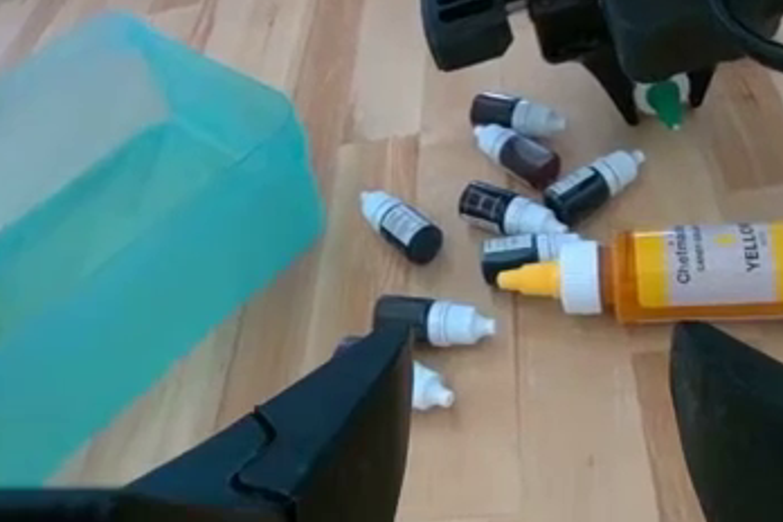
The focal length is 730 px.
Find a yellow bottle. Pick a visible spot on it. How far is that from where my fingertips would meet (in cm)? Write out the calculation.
Where the fingertips would meet: at (547, 358), depth ≈ 11.0 cm
Yellow bottle: at (748, 268), depth ≈ 24.8 cm
Ahead = object depth − fingertip depth = 24.8 − 11.0 = 13.8 cm
Right of the fingertips ≈ 8.2 cm
Down from the fingertips ≈ -0.6 cm
Total distance = √(ahead² + right² + down²) = √(13.8² + 8.2² + (-0.6)²) = 16.1 cm
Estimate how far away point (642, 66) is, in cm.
22.8
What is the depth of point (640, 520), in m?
0.231
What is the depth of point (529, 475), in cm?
24.8
